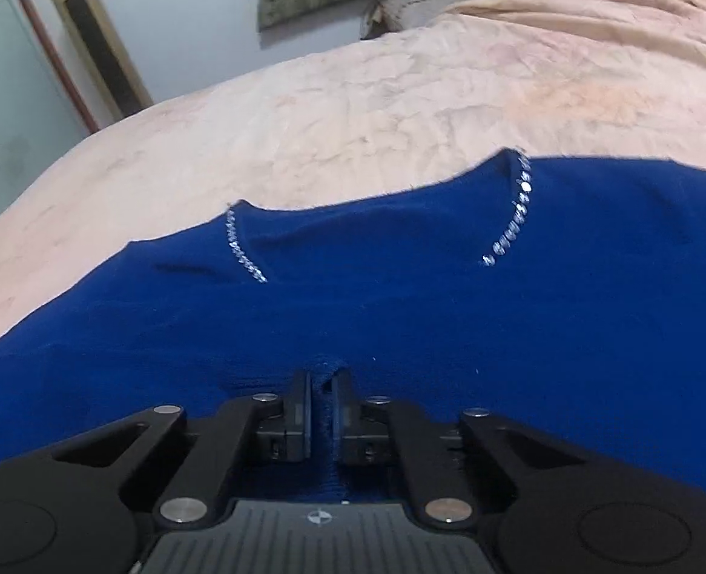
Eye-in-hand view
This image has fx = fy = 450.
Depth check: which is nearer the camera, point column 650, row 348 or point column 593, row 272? It looks like point column 650, row 348 is nearer.
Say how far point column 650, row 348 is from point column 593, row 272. It comes to 0.046 m.
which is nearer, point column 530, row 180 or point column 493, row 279 Point column 493, row 279, it seems.
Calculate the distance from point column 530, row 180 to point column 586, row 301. I get 0.085 m.
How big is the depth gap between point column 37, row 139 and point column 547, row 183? It's 0.980 m deeper.
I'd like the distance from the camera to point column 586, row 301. 0.168 m from the camera.
